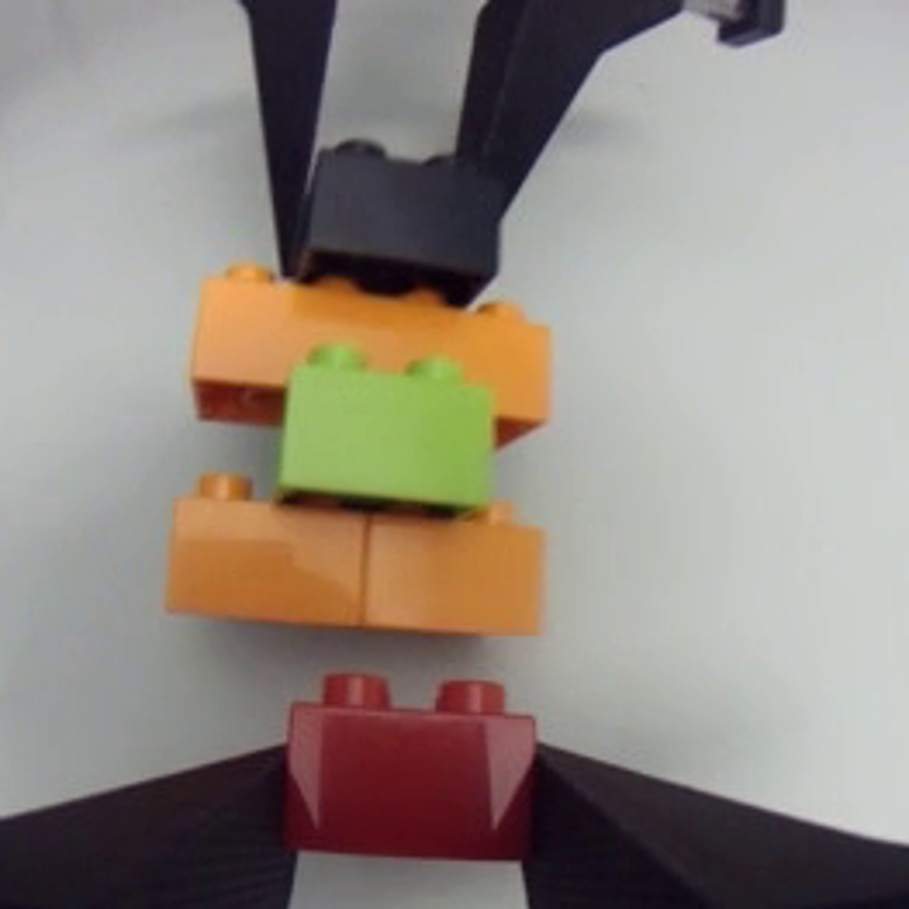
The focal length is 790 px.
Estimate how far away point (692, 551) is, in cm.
17.0
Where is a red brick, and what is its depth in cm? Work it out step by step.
Position in the image: (413, 765)
Endpoints: (407, 855), (412, 706)
Span in pixels = sqrt((412 - 407)^2 + (855 - 706)^2) = 149 px
True span: about 2.1 cm
Distance = focal length * true span / span in pixels = 790 * 2.1 / 149 = 11.1 cm
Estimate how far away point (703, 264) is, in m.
0.214
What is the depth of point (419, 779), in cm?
10.3
